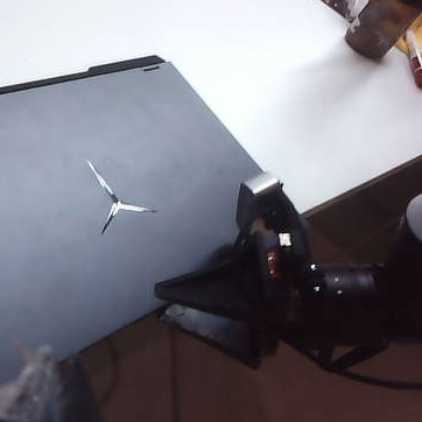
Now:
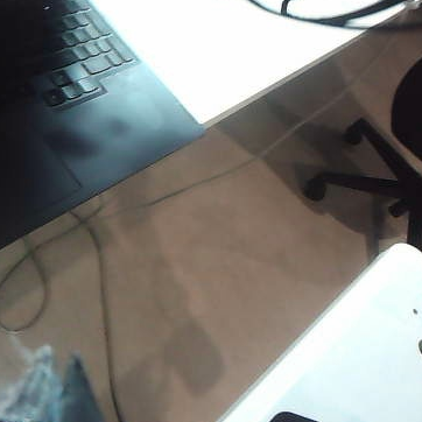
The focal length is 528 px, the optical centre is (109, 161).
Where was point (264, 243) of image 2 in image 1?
hidden
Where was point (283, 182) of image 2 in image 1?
hidden
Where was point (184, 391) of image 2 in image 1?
out of view
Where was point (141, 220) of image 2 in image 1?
hidden
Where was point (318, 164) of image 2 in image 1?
hidden
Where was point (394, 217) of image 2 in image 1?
out of view
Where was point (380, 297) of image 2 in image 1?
out of view
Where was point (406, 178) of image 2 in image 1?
out of view
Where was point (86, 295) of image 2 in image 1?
[157, 381]
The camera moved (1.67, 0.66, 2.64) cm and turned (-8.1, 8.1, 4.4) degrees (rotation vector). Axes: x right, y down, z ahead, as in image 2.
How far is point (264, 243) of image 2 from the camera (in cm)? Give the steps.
Match in image 1: hidden, so can't triangulate
Depth ~ 150.1 cm
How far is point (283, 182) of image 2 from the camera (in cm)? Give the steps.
Match in image 1: hidden, so can't triangulate
Depth ~ 167.8 cm
